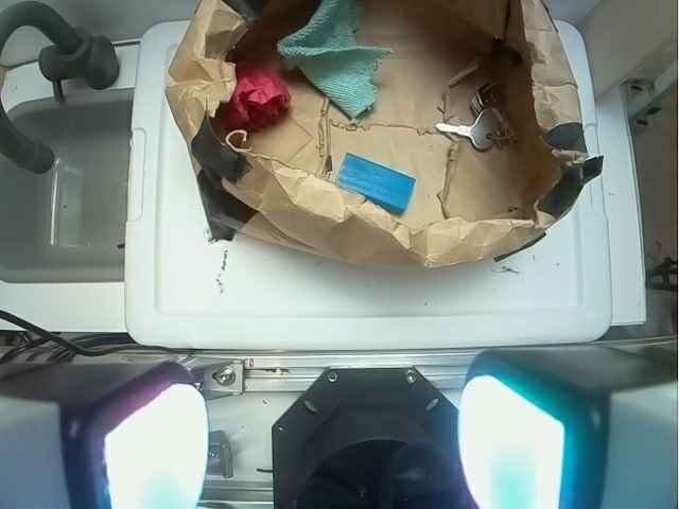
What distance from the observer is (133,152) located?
0.984ft

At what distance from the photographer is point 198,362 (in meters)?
0.286

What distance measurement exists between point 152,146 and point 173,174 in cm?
3.3

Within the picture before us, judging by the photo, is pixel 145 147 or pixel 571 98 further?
pixel 145 147

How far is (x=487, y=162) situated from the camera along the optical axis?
0.300 meters

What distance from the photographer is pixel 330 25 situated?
275 millimetres

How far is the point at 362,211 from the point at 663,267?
1.034ft

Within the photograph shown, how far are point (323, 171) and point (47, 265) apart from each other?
26.2 cm

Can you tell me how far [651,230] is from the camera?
0.296m

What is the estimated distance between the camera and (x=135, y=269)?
0.290 metres

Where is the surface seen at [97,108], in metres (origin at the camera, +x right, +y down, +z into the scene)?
(-0.212, -0.142, 0.313)

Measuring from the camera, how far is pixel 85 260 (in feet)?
0.986

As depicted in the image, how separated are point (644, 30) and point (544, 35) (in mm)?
133

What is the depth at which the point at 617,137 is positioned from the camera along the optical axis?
30.4 centimetres

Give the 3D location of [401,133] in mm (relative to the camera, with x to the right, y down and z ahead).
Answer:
(69, -111, 305)

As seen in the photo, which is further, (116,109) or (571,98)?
(116,109)

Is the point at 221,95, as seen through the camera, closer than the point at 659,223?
Yes

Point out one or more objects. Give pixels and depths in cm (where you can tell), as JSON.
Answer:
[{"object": "crumpled paper bag", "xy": [319, 218]}, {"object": "blue block", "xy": [375, 180], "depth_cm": 28.7}, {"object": "teal cloth", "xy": [334, 54], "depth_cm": 27.0}]
